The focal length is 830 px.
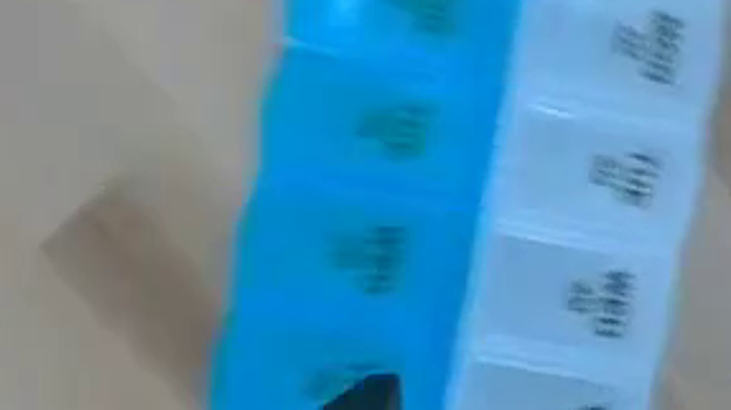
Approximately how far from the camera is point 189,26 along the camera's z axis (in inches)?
8.62

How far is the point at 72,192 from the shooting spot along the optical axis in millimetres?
220

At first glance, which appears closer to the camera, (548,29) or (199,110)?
(548,29)

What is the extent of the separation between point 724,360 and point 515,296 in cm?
6.8

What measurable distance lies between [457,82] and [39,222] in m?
0.114

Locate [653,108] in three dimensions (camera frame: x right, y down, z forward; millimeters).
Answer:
(63, -21, 173)

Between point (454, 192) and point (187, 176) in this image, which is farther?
point (187, 176)

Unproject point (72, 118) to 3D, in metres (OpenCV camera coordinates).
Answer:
(-0.072, -0.021, 0.221)

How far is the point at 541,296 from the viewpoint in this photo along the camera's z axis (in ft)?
0.572

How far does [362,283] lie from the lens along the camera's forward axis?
17.8cm

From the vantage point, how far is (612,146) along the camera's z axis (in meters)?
0.174

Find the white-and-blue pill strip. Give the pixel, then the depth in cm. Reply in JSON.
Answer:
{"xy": [513, 182], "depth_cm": 17.6}

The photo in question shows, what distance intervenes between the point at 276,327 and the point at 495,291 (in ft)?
0.155

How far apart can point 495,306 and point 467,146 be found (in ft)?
0.115

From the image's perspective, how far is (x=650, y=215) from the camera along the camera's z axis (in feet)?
0.565

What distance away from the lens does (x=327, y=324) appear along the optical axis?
0.178 m

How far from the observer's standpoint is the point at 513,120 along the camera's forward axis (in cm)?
17.7
